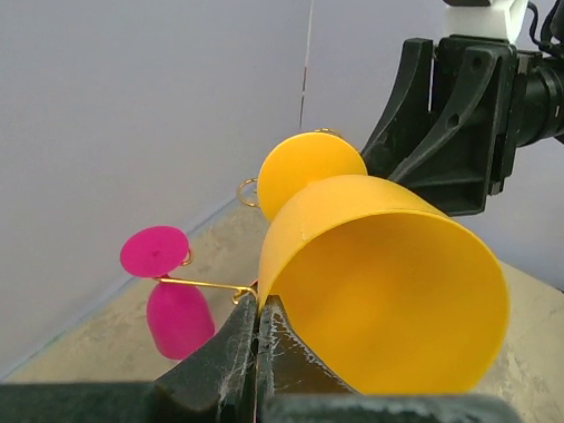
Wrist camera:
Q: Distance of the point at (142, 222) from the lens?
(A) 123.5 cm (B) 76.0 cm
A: (B) 76.0 cm
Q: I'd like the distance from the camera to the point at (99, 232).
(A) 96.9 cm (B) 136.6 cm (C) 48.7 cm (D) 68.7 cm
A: (D) 68.7 cm
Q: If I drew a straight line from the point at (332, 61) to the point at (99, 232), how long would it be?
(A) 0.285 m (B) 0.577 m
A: (B) 0.577 m
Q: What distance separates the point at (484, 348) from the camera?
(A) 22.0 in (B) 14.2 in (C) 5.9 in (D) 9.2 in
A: (C) 5.9 in
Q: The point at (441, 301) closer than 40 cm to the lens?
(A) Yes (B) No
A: (A) Yes
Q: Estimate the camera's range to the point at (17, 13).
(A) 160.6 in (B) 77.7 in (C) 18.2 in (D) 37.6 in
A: (C) 18.2 in
